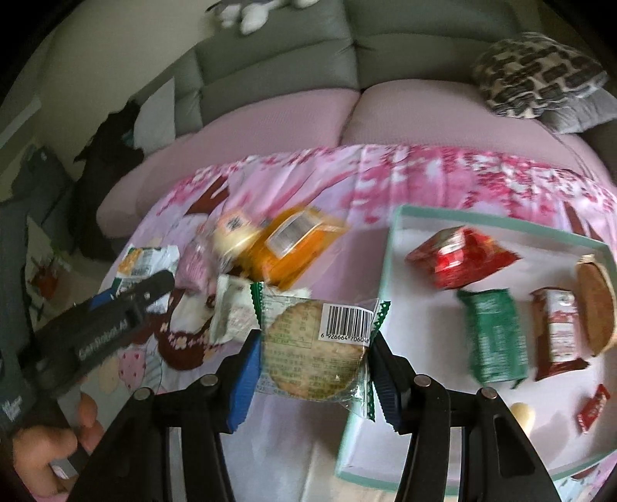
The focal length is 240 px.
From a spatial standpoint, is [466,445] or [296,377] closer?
[466,445]

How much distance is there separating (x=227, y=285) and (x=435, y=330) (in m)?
0.186

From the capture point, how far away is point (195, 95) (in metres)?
0.862

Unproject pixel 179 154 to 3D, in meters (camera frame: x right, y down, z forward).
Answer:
(-0.480, -0.426, 0.679)

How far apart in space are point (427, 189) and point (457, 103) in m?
0.366

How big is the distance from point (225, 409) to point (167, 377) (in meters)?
0.206

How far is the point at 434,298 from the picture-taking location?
7.13 inches

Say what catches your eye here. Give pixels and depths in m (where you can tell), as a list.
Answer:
- barcode [347,323]: 0.108 m
- green packet [495,340]: 0.123 m
- red packet [462,258]: 0.148 m
- white tray [390,270]
- clear bag [231,231]
- orange packet [292,247]: 0.211 m

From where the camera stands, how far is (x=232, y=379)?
7.7 centimetres

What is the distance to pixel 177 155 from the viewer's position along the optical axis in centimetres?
67.9

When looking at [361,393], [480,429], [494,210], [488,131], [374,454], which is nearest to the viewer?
[480,429]

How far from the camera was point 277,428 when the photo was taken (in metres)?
0.158

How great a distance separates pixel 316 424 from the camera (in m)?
0.154

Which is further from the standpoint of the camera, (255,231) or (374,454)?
(255,231)

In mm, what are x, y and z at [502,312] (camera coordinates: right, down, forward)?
(139, 29, 131)

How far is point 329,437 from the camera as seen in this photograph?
0.146 meters

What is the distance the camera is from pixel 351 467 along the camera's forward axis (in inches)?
5.00

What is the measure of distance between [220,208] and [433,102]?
1.708 feet
